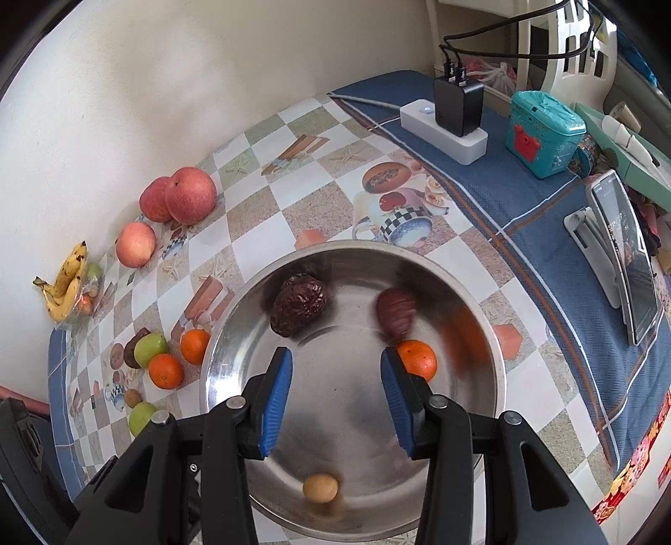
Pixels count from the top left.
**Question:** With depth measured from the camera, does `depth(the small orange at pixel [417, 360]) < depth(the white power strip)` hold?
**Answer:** yes

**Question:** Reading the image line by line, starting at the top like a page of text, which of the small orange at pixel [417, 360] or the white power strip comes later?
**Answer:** the small orange

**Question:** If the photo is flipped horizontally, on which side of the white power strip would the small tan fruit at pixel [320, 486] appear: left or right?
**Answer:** right

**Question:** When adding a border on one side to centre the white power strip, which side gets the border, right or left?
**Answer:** right

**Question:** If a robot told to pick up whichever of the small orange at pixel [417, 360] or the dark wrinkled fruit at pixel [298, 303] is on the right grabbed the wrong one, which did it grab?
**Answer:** the dark wrinkled fruit

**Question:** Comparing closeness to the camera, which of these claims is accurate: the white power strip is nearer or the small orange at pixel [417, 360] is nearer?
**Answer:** the small orange is nearer

